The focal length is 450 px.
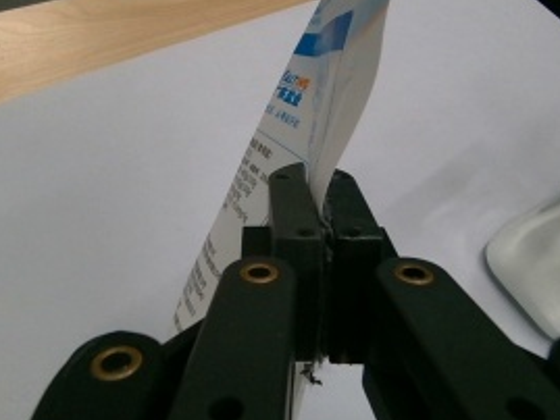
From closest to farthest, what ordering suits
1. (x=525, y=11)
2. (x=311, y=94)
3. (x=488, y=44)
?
1. (x=311, y=94)
2. (x=488, y=44)
3. (x=525, y=11)

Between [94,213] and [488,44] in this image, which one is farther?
[488,44]

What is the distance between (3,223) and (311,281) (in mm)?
176

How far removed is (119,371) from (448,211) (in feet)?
0.876

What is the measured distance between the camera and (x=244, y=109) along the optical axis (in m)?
0.283

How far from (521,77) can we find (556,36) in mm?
114

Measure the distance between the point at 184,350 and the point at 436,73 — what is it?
0.355m

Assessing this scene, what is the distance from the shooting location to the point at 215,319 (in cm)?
6.4

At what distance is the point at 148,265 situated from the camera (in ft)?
0.696

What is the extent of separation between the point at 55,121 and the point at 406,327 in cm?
22.8

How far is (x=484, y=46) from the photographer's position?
0.415 meters

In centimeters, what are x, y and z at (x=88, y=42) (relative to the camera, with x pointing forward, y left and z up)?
(29.4, 12.9, 11.2)

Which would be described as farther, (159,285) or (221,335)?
(159,285)

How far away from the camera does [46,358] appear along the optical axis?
179mm

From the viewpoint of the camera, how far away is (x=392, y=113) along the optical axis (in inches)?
12.82

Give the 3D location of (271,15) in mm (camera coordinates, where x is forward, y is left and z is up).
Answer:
(341, 7, 149)

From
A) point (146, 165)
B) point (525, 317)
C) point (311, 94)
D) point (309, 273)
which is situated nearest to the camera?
point (309, 273)

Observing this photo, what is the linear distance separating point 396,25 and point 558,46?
0.195 meters

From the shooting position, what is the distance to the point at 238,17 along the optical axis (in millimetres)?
357

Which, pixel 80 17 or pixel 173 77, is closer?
pixel 173 77

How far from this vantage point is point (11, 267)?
0.629 feet

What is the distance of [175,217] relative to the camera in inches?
9.02

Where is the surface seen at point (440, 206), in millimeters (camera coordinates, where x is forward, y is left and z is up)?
(293, -102, 2)
